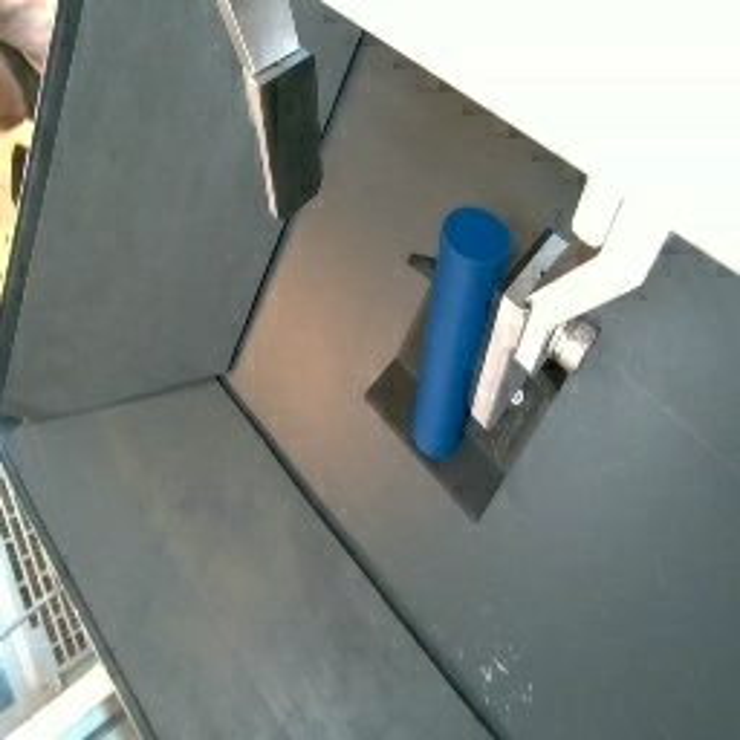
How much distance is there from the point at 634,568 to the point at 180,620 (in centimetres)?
38.5

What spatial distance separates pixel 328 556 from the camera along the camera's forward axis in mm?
439

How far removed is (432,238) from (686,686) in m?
0.314

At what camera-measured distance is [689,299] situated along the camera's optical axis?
0.990ft

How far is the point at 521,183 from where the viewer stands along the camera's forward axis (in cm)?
34.6

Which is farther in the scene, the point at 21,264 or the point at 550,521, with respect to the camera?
the point at 21,264

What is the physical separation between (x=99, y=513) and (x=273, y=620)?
0.648 ft

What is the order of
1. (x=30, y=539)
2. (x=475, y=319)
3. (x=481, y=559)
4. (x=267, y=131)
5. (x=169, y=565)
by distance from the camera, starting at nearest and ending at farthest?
(x=267, y=131) → (x=475, y=319) → (x=481, y=559) → (x=169, y=565) → (x=30, y=539)

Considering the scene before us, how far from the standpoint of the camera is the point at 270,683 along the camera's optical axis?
0.397m

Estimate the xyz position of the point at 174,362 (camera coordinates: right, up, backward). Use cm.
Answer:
(-20.4, 0.6, -49.1)

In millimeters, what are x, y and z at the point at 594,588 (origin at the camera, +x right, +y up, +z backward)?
(179, -126, -345)

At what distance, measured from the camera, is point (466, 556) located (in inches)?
15.43

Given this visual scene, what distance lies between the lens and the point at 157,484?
0.464 m

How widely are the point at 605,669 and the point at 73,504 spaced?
0.500 meters

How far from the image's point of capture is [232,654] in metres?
0.406

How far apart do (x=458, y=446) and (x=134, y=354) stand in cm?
34.5

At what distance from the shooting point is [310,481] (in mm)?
467

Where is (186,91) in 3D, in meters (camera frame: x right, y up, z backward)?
(-0.152, 0.182, -0.388)

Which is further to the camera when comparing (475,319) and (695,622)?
(695,622)

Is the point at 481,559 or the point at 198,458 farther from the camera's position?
the point at 198,458

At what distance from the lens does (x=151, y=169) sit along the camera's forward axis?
16.17 inches

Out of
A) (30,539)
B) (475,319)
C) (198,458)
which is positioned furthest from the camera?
(30,539)

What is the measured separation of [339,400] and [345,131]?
7.44 inches
